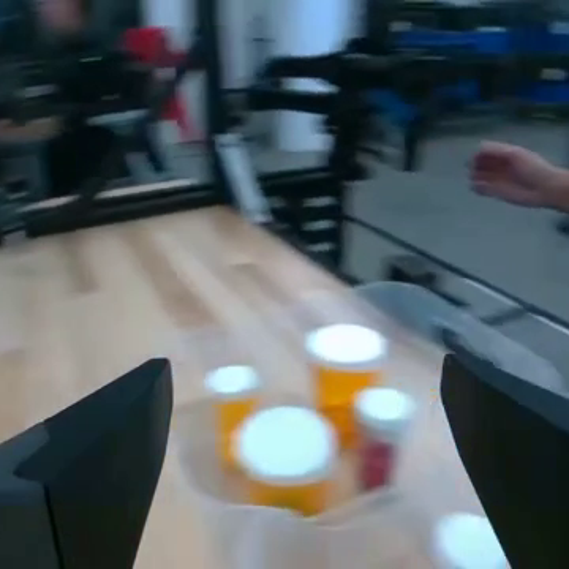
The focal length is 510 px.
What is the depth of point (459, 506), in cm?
28.6
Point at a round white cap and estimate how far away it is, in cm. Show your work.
Position in the image: (229, 381)
Opposite edges: (206, 381), (258, 381)
Span in pixels = 258 - 206 = 52 px
True span: about 3.0 cm
Distance from the camera = focal length * true span / span in pixels = 510 * 3.0 / 52 = 29.4 cm
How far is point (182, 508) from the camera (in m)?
0.292
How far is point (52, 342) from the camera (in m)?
0.461
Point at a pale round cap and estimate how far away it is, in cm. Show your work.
Position in the image: (384, 405)
Opposite edges: (354, 402), (410, 420)
Span in pixels = sqrt((410 - 354)^2 + (420 - 402)^2) = 59 px
True span: about 3.1 cm
Distance from the camera = focal length * true span / span in pixels = 510 * 3.1 / 59 = 26.8 cm
